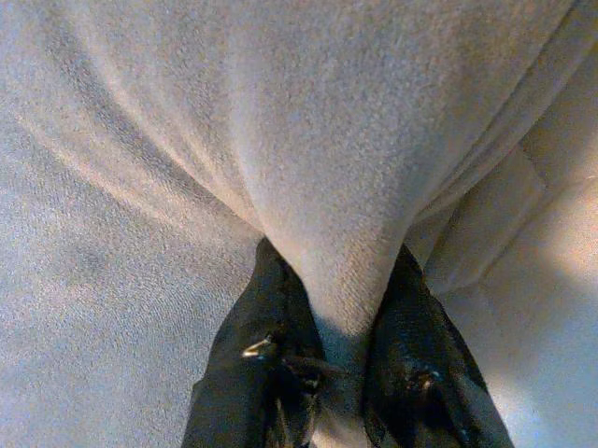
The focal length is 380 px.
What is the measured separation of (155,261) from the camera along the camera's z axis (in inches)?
4.03

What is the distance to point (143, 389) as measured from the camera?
108 mm

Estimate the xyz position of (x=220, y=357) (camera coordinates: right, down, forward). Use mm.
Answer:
(-13, 23, 63)

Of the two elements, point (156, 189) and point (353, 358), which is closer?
point (353, 358)

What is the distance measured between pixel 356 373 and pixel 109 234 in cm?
7.3

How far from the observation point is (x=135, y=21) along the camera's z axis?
63mm

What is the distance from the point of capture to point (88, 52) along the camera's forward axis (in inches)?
2.79

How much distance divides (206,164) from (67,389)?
0.09 meters

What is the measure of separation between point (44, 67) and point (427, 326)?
3.44 inches

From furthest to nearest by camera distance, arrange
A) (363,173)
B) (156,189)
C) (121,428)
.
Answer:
(121,428), (156,189), (363,173)

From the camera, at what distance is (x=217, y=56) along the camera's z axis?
60mm

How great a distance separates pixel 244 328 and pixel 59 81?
6.3 cm

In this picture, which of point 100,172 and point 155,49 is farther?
point 100,172

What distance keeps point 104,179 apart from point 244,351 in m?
0.06

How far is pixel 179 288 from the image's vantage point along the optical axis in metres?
0.10

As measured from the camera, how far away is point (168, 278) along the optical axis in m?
0.10

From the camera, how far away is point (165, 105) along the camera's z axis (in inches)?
2.74

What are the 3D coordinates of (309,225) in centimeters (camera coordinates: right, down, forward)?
(0.2, 0.1, 6.2)

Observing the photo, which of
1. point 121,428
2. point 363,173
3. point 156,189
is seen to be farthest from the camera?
point 121,428

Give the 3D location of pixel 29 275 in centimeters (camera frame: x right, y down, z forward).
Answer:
(-7.7, 1.6, 10.9)

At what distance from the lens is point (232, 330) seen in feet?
0.21

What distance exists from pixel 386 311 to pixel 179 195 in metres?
0.05

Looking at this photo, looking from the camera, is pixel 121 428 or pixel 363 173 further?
pixel 121 428
